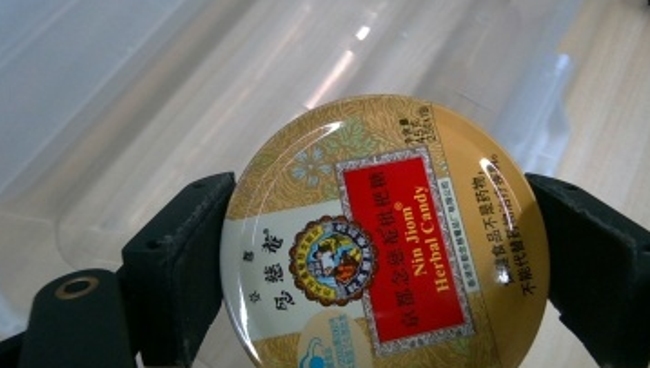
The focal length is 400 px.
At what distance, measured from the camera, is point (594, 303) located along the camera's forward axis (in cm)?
7.3

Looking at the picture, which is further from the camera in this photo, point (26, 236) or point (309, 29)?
point (309, 29)

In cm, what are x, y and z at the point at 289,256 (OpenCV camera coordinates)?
(-0.7, 1.4, 7.9)

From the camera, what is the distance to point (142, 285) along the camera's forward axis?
68 millimetres

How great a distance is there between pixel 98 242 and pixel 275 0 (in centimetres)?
19.3

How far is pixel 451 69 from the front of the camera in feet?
0.853

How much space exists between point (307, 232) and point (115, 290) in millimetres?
34

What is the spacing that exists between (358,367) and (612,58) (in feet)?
0.980

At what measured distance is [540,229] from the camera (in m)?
0.078

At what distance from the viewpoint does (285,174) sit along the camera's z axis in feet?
0.265

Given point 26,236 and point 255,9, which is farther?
point 255,9

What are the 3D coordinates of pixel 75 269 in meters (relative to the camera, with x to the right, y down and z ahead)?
(-0.137, 0.047, 0.224)

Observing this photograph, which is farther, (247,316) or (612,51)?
(612,51)

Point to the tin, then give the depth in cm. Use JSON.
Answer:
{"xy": [382, 249], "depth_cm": 7.8}

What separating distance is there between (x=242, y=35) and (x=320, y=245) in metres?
0.228

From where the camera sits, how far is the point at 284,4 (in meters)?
0.276

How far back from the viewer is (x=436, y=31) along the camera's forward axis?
0.883 feet

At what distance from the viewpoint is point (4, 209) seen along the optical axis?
234 mm
